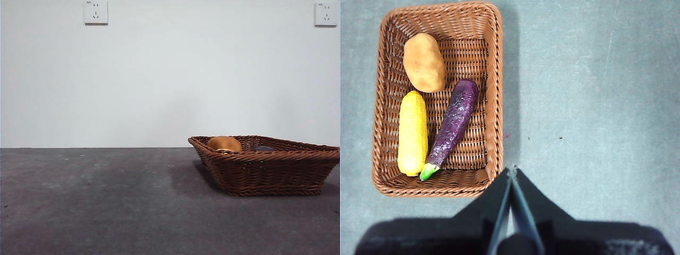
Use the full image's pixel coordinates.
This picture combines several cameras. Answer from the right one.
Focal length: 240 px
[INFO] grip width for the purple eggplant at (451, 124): 3.4 centimeters.
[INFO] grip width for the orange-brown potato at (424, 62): 5.8 centimeters.
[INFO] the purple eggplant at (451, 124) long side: 15.1 centimeters.
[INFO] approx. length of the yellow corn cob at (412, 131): 13.2 centimeters.
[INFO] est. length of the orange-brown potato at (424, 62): 8.7 centimeters.
